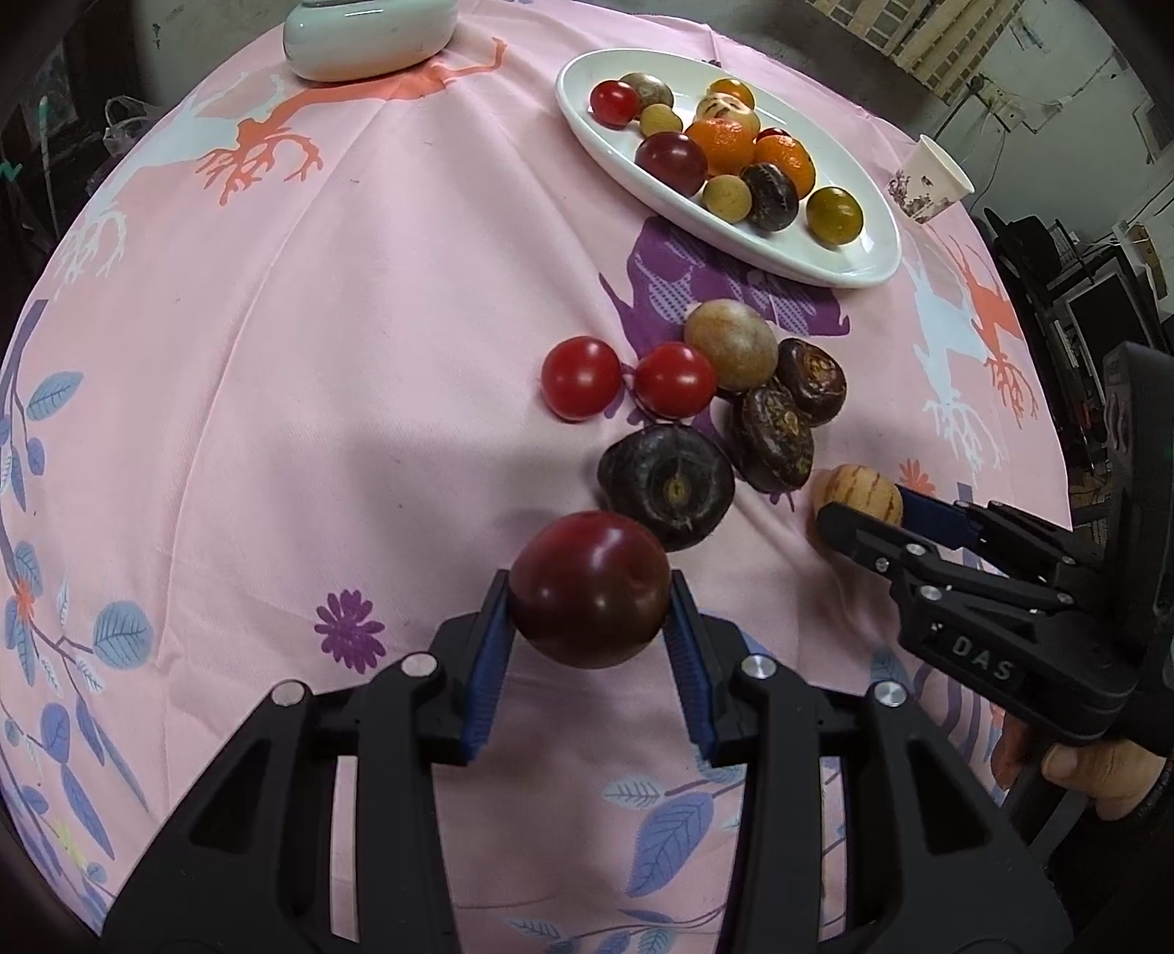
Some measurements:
The estimated width of the dark red plum is 3.8 centimeters.
